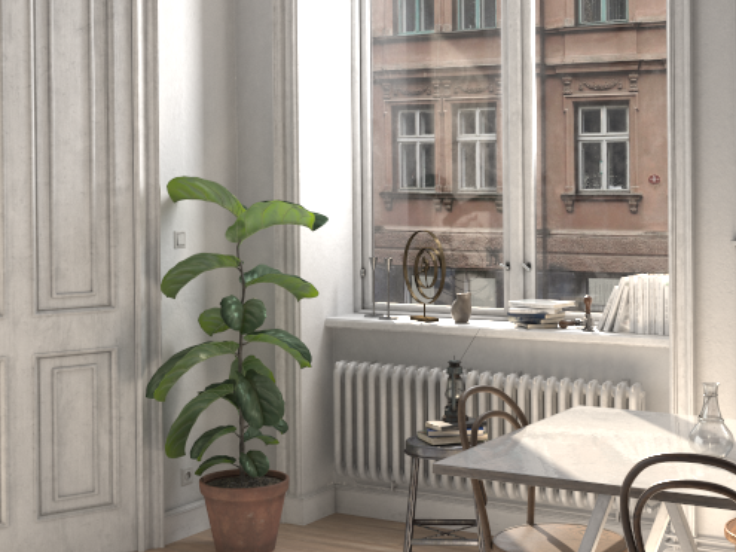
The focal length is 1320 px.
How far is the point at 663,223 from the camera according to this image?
227 inches

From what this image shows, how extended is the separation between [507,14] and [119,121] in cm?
184

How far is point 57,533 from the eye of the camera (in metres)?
5.64

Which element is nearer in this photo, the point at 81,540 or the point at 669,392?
the point at 669,392

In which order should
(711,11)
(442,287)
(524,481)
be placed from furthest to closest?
(442,287) > (711,11) > (524,481)

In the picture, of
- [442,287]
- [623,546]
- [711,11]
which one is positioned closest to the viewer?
[623,546]

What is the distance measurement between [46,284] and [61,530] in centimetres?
103

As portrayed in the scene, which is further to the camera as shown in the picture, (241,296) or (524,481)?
(241,296)

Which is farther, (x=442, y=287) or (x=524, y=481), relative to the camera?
(x=442, y=287)

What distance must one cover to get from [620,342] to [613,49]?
1311 millimetres

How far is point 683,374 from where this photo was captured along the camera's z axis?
5.24 metres

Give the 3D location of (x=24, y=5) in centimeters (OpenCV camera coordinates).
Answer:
(-142, -112, 541)

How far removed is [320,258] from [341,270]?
19cm

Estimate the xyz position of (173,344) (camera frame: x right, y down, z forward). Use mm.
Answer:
(-876, 305, 5991)

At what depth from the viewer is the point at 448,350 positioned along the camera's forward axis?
6108 mm

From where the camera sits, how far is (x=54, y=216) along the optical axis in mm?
5552

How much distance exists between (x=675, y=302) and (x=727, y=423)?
84 cm

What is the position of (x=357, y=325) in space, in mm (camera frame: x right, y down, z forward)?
(-49, 230, 6277)

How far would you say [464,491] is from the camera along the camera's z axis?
5.96m

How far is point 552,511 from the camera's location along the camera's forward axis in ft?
19.2

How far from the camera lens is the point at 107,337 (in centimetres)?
571

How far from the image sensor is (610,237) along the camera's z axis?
590 centimetres

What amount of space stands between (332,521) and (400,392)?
2.39ft
